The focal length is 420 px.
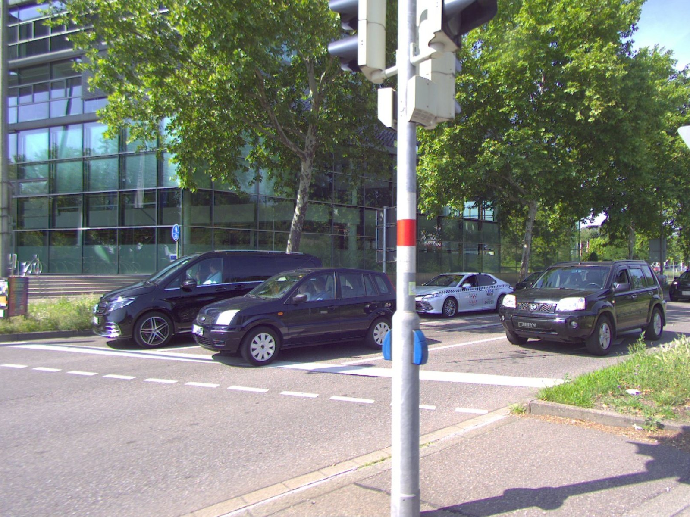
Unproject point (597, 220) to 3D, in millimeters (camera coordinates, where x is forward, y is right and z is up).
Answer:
(30078, 17942, 2612)

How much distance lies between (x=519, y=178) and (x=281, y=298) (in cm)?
2151

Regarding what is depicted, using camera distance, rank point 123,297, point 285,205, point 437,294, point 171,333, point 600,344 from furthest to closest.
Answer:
point 285,205, point 437,294, point 171,333, point 123,297, point 600,344

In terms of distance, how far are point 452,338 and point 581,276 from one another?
3929 mm

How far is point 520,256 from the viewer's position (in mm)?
24395

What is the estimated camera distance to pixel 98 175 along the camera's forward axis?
44546mm

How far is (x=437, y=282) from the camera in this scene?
542 inches

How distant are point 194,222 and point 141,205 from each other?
2526 centimetres

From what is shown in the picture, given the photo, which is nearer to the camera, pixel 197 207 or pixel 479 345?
pixel 479 345

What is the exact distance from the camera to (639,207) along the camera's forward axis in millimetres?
33893

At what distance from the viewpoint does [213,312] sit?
22.2 ft

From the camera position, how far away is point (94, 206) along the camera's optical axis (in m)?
44.4

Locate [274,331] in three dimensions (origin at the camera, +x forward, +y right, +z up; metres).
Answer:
(6.88, -1.14, -1.14)

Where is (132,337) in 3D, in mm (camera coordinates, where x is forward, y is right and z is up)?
(8749, -4380, -1557)

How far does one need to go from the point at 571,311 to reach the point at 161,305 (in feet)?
25.0

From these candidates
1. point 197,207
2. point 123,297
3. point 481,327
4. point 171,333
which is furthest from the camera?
point 197,207

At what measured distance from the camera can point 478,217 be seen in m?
44.6

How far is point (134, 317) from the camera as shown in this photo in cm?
810

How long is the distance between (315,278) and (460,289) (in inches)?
299

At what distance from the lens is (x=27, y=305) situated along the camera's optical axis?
11029 millimetres

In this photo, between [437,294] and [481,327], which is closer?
[481,327]

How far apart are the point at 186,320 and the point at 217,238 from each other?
174 feet
